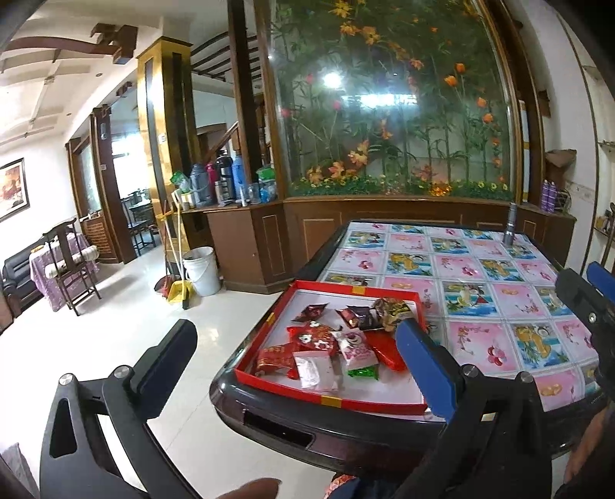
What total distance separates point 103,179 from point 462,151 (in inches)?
164.30

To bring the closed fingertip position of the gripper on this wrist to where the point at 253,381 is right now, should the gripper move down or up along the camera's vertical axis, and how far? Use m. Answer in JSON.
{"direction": "down", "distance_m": 0.138}

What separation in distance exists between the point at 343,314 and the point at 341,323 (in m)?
0.026

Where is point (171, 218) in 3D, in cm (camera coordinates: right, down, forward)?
(-114.2, -30.2, 194.4)

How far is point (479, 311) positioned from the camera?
0.362m

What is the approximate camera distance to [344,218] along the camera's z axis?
1.585 meters

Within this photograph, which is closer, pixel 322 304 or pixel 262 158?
pixel 322 304

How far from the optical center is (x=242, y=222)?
1689 millimetres

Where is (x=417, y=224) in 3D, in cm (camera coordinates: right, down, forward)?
(47.2, -10.5, 83.5)

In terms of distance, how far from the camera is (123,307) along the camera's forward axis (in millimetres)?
1853

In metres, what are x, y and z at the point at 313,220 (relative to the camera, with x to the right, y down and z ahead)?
(0.120, -0.223, 1.667)

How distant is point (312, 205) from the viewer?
162.1 cm

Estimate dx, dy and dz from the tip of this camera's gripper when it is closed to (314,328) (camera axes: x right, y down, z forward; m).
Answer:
(0.029, 0.082, 0.216)

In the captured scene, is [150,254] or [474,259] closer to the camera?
[474,259]

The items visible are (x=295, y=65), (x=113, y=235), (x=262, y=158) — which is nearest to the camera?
(x=295, y=65)

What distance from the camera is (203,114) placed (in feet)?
14.349

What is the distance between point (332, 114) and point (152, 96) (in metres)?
1.713

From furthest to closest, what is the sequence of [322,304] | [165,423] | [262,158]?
1. [262,158]
2. [165,423]
3. [322,304]

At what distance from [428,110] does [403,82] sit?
0.250 metres

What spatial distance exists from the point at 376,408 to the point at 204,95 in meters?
5.774

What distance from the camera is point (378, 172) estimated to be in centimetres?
148.2

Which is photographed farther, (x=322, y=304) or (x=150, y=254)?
(x=150, y=254)

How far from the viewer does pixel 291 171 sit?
5.467ft

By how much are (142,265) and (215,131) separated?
3.805 meters

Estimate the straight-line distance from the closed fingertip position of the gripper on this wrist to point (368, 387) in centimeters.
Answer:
22.6

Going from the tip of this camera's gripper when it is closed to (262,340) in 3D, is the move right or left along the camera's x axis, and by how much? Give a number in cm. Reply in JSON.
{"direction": "left", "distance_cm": 5.4}

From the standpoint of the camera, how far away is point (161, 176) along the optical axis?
190.3 cm
